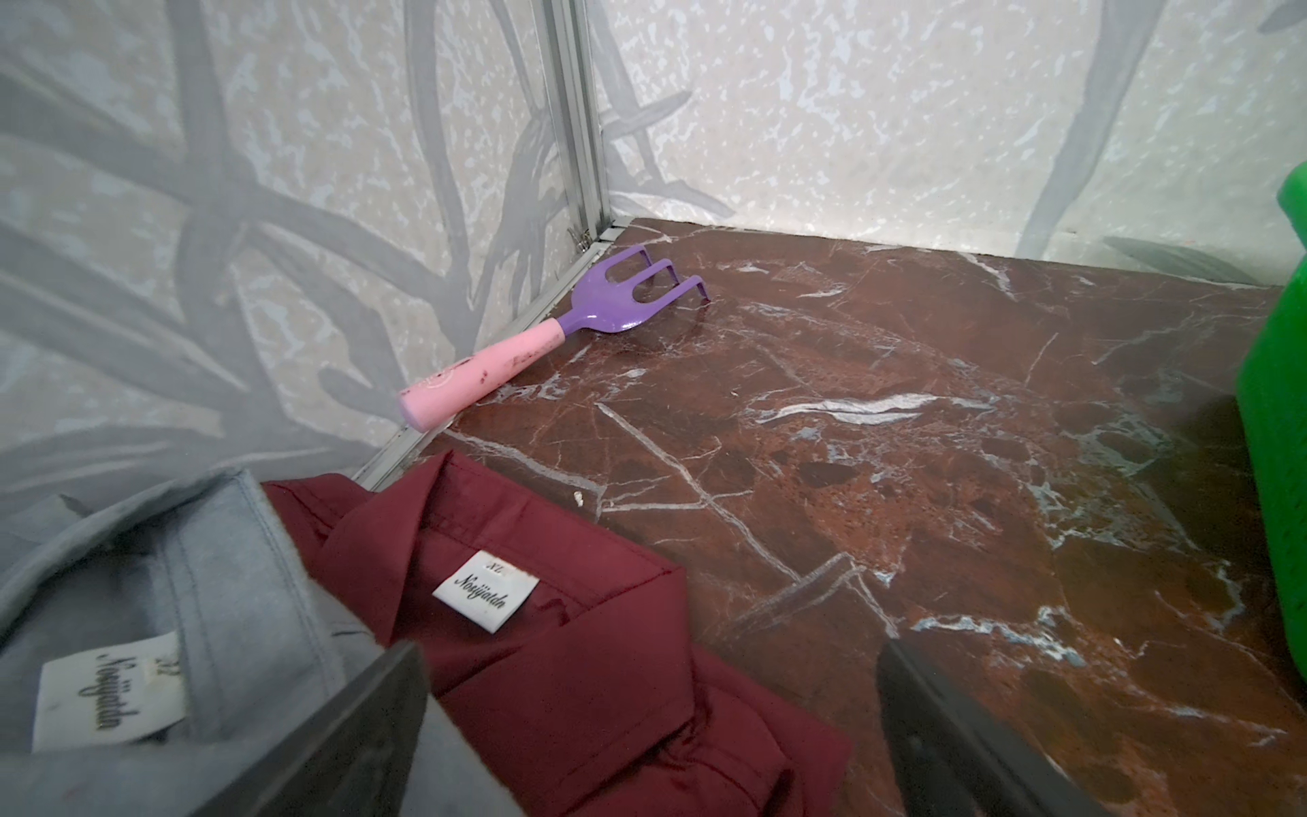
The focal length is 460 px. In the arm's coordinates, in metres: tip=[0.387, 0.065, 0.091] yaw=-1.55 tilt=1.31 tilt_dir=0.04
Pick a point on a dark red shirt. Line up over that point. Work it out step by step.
Dark red shirt: pixel (566, 673)
Where the gripper would land: (662, 754)
Gap right in the image ~ -0.031 m
Gap up in the image ~ 0.022 m
Image right, in the arm's axes = (cos(yaw), sin(yaw)) = (cos(-1.55), sin(-1.55)) = (0.021, -1.000)
Image up, in the arm's axes = (-sin(yaw), cos(yaw)) = (1.000, 0.021)
Move = gap right * image right + gap up * image up = -0.031 * (0.021, -1.000) + 0.022 * (1.000, 0.021) = (0.021, 0.031) m
Goal = tip + move = (0.387, 0.065) + (0.021, 0.031) = (0.408, 0.096) m
Length of the move = sqrt(0.021**2 + 0.031**2) = 0.037 m
Already lined up (within 0.02 m)? 0.037 >= 0.02, so no
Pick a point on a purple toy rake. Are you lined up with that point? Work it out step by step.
Purple toy rake: pixel (621, 303)
Where the gripper would land: (662, 754)
Gap right in the image ~ -0.021 m
Gap up in the image ~ 0.237 m
Image right, in the arm's axes = (cos(yaw), sin(yaw)) = (cos(-1.55), sin(-1.55)) = (0.021, -1.000)
Image up, in the arm's axes = (-sin(yaw), cos(yaw)) = (1.000, 0.021)
Move = gap right * image right + gap up * image up = -0.021 * (0.021, -1.000) + 0.237 * (1.000, 0.021) = (0.237, 0.026) m
Goal = tip + move = (0.387, 0.065) + (0.237, 0.026) = (0.624, 0.091) m
Length of the move = sqrt(0.237**2 + 0.026**2) = 0.238 m
Lined up (within 0.02 m)? 0.238 >= 0.02, so no
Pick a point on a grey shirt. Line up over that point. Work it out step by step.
Grey shirt: pixel (212, 566)
Where the gripper would land: (662, 754)
Gap right in the image ~ -0.141 m
Gap up in the image ~ 0.042 m
Image right, in the arm's axes = (cos(yaw), sin(yaw)) = (cos(-1.55), sin(-1.55)) = (0.021, -1.000)
Image up, in the arm's axes = (-sin(yaw), cos(yaw)) = (1.000, 0.021)
Move = gap right * image right + gap up * image up = -0.141 * (0.021, -1.000) + 0.042 * (1.000, 0.021) = (0.039, 0.142) m
Goal = tip + move = (0.387, 0.065) + (0.039, 0.142) = (0.426, 0.207) m
Length of the move = sqrt(0.039**2 + 0.142**2) = 0.147 m
Already lined up (within 0.02 m)? 0.147 >= 0.02, so no
